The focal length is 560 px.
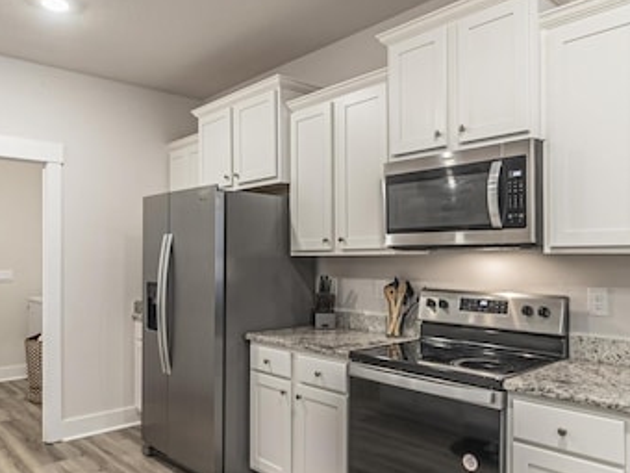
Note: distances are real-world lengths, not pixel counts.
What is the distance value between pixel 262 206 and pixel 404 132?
105 centimetres

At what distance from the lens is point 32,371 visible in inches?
208

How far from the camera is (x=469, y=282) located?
2803 mm

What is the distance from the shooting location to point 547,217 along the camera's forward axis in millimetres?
2199

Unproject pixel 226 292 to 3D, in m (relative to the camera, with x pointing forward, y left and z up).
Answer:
(3.17, 0.50, -0.32)

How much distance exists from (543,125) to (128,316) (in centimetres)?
344

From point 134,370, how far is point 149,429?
869 mm

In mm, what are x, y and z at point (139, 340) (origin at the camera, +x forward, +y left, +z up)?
(4400, 1389, -829)

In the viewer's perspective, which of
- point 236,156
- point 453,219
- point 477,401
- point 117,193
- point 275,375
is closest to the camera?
point 477,401

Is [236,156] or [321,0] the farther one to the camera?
[236,156]

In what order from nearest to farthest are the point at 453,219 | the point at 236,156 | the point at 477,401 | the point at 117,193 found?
the point at 477,401, the point at 453,219, the point at 236,156, the point at 117,193

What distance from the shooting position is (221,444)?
314 cm

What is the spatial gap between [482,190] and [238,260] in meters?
1.49

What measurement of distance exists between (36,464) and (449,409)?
2861 millimetres

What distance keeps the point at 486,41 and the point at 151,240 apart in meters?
2.43

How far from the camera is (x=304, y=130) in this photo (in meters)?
3.30

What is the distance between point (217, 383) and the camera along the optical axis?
3145 millimetres

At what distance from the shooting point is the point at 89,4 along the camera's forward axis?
3.11m

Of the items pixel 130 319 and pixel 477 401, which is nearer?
pixel 477 401

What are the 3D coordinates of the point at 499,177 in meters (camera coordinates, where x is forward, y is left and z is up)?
(2.23, -0.74, 0.23)

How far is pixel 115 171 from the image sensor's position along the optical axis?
442 centimetres

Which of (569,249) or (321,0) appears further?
(321,0)

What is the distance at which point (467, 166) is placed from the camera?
2.36 m
